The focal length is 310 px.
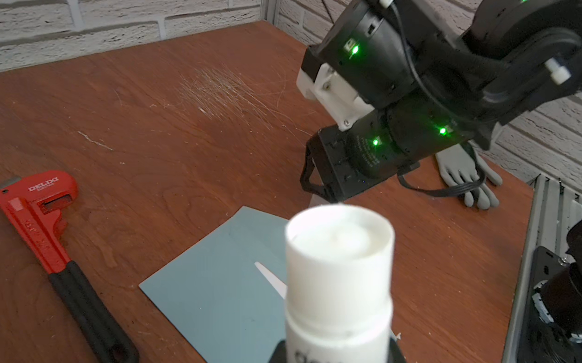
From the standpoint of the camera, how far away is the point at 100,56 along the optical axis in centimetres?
55.9

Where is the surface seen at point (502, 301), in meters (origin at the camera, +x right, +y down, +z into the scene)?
(0.274, 0.145, 0.368)

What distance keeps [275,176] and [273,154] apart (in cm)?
4.3

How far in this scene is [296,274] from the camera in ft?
0.21

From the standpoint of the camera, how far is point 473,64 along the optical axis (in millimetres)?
179

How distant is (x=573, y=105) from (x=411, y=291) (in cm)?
45.6

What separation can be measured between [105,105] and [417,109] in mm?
440

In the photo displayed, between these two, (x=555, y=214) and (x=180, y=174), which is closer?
(x=180, y=174)

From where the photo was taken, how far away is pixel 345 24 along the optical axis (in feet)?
0.62

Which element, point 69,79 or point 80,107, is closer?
point 80,107

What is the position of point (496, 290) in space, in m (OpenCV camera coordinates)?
(0.271, 0.135, 0.376)

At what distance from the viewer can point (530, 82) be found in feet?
0.55

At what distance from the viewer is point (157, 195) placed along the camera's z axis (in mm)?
395

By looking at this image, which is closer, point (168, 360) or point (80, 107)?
point (168, 360)

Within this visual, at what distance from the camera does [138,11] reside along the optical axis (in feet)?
2.02

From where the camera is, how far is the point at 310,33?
0.79 metres

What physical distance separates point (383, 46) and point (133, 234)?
30.5cm
